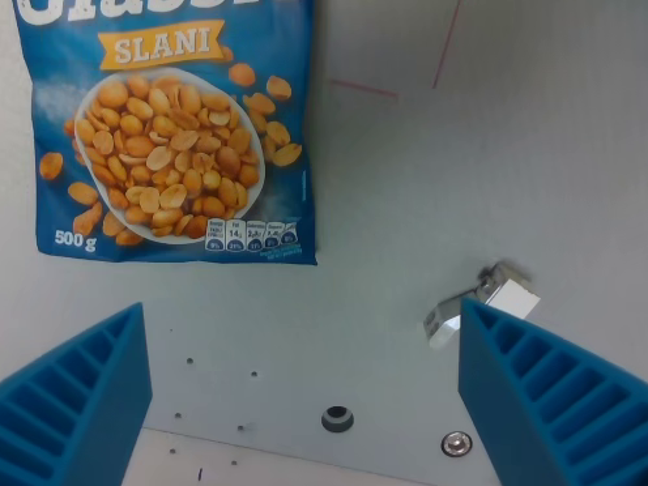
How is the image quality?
Slightly soft, with dim, uneven lighting
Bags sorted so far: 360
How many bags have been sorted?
360 bags
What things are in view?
A blue bag of peanuts, a small metal object with a white patch, a dark round hole, a round metal fitting and two blue gripper fingers are on or above a pale surface.
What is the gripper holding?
The gripper doesn't appear to be holding anything, as the space between its fingers is empty.
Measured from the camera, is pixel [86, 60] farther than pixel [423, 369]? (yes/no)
no
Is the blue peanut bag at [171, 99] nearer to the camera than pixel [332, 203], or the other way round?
blue peanut bag at [171, 99]
